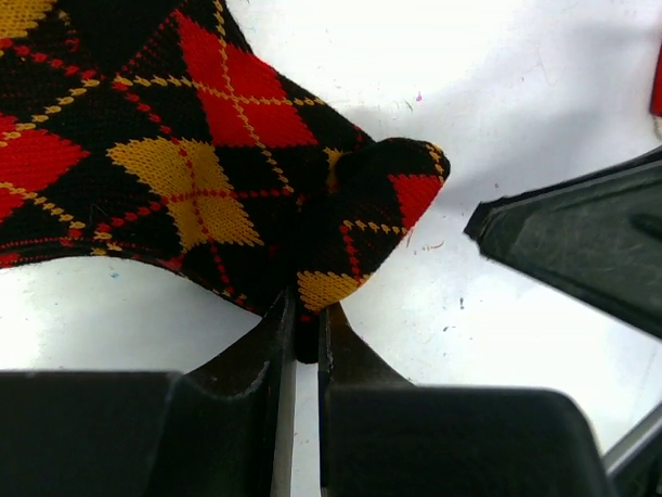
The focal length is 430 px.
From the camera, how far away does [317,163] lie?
14.8 cm

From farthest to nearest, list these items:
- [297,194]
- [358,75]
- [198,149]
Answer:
[358,75], [297,194], [198,149]

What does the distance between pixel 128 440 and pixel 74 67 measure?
109 millimetres

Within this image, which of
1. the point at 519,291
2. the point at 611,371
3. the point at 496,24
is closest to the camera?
the point at 496,24

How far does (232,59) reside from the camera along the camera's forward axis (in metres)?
0.130

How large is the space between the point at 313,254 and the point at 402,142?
0.167 ft

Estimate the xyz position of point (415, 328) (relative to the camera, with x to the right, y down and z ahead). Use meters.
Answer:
(0.040, 0.038, 0.203)

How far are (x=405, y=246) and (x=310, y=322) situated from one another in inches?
3.65

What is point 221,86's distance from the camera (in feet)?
0.424

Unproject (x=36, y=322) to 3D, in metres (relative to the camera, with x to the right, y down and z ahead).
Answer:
(-0.086, 0.022, 0.122)

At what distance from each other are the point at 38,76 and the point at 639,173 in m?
0.150

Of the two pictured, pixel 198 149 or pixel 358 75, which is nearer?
pixel 198 149

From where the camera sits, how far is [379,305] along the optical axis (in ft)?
0.622

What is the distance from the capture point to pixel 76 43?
0.107 m

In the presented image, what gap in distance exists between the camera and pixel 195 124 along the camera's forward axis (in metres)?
0.124

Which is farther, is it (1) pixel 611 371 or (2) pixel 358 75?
(1) pixel 611 371

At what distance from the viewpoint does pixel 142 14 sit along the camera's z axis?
0.370 feet

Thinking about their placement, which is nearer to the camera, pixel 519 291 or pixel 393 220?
pixel 393 220

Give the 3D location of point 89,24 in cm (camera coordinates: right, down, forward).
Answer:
(-6.2, -5.8, 10.8)

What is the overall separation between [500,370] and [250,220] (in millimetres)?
180

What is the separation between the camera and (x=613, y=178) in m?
0.106

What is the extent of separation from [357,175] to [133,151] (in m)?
0.069

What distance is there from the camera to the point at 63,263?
0.405 feet
